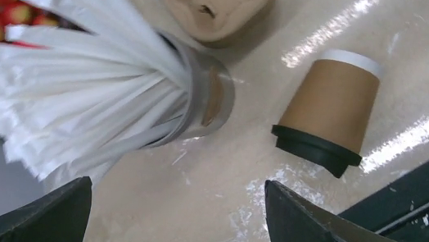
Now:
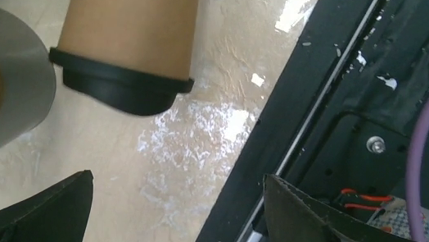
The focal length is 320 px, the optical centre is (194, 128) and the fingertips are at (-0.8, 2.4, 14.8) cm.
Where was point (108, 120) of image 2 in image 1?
[242, 159]
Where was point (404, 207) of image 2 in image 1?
out of view
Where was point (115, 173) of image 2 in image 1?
[222, 193]
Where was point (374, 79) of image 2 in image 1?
[428, 239]
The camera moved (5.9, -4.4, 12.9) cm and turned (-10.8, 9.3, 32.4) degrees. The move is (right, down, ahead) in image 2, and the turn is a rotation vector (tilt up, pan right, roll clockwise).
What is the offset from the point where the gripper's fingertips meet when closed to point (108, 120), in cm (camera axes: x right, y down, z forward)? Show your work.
Match in image 1: (242, 159)
Lens distortion: small
Corrected for the turn = (242, 159) rotated by (10.8, -9.3, -32.4) degrees = (185, 85)
Disparity in x = 185 - 108 = 77 px
Pixels from centre = 185 - 194 = -9 px
Depth = (focal length × move right - pixels from centre × move ahead) / disparity = (320 × 5.9 - (-9) × 12.9) / 77 = (1888 - (-116.1)) / 77 = 2004.1 / 77 = 26.0 cm
Right of the camera = (x - centre x) × depth / focal length = (108 - 194) × 26.0 / 320 = -7.0 cm
Down from the camera = (y - centre y) × depth / focal length = (120 - 128) × 26.0 / 320 = -0.7 cm
Offset = (right, down, depth) - fingertips = (-7.0, -0.7, 26.0) - (-0.8, 2.4, 14.8) = (-6.2, -3.1, 11.2) cm
Is that point where the fingertips would close? no
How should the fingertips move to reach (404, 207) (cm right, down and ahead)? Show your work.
Match in image 1: out of view, so can't triangulate
Estimated depth ≈ 26.7 cm
Right of the camera ≈ 17.8 cm
Down from the camera ≈ 6.7 cm
Offset = (right, down, depth) - fingertips = (17.8, 6.7, 26.7) - (-0.8, 2.4, 14.8) = (18.6, 4.3, 11.9) cm
Is that point where the fingertips would close? no
